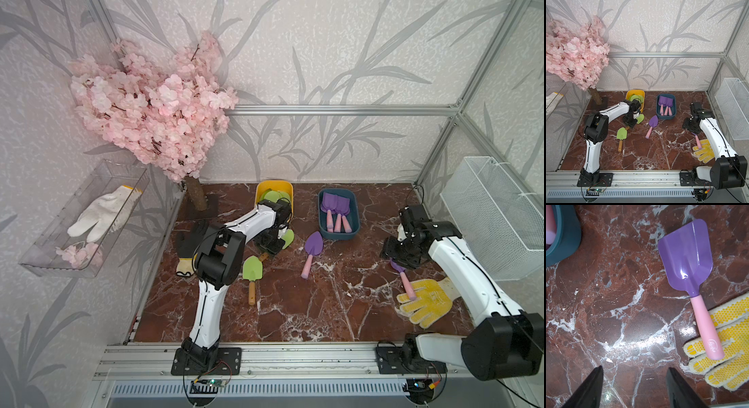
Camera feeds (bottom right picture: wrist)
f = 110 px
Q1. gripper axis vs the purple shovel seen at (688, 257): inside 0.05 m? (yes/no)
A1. no

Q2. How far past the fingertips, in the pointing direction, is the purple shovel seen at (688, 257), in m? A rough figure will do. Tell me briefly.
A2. The axial distance from the jaws to the purple shovel seen at (688, 257) is 0.13 m.

